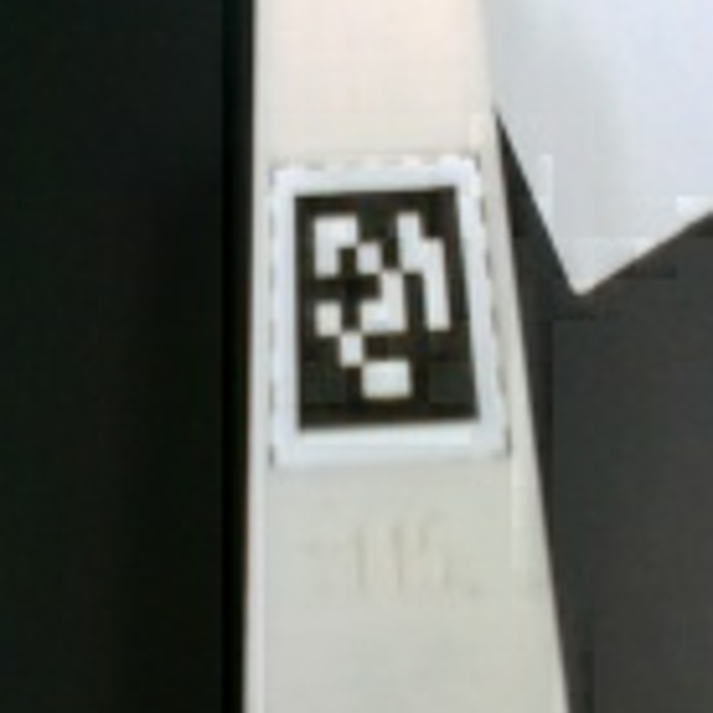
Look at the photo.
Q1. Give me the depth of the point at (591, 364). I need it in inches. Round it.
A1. 5 in.

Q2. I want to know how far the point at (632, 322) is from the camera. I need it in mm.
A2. 135 mm.

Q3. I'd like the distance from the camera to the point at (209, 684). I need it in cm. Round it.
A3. 11 cm.

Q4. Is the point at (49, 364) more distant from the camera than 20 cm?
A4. No.

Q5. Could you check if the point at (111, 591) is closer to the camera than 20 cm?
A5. Yes.

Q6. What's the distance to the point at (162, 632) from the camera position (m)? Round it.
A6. 0.11 m.

